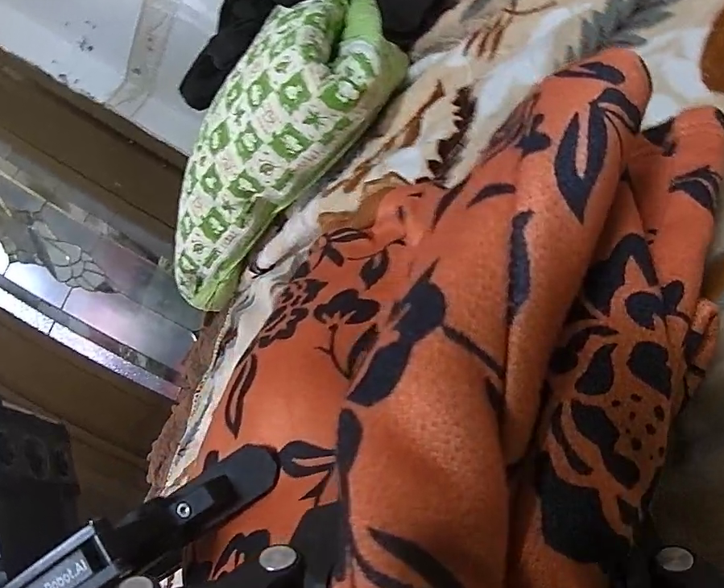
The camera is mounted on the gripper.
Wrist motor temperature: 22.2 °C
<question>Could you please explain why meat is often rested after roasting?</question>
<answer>Resting lets the juices settle back through the meat, so less is lost when it is carved.</answer>
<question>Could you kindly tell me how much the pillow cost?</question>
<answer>Sorry, I can't tell its price from a photo.</answer>
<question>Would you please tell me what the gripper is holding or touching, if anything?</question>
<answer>The gripper doesn't appear to be holding anything, though one finger is over the orange fabric with dark floral patterns and may be touching it.</answer>
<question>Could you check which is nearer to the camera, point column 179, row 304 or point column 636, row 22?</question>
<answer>point column 636, row 22</answer>
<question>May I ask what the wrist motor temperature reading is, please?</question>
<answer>The wrist motor temperature reads 22.2 °C.</answer>
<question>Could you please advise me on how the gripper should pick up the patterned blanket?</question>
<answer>Pinch a raised fold of the fabric gently and lift it slowly so that it doesn't snag or drag other things along.</answer>
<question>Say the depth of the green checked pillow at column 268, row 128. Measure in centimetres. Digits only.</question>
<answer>54.9</answer>
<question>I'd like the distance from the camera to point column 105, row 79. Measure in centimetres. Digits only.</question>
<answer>120.9</answer>
